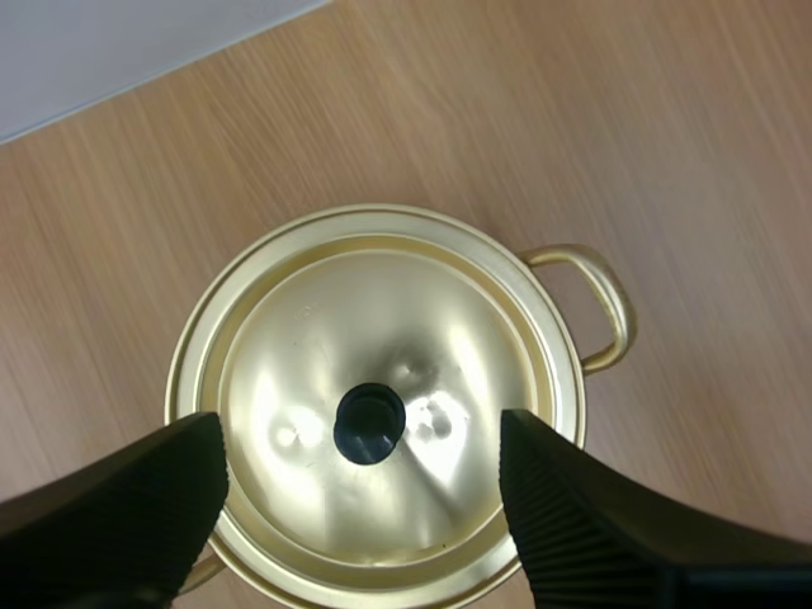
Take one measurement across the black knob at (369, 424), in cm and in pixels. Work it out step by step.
Actual size: about 3.0 cm
Edge pixels: (369, 383), (369, 464)
Size in the image = 464 - 383 = 81 px
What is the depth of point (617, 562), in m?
0.06
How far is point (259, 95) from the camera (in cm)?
26.8
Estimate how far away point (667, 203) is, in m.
0.27
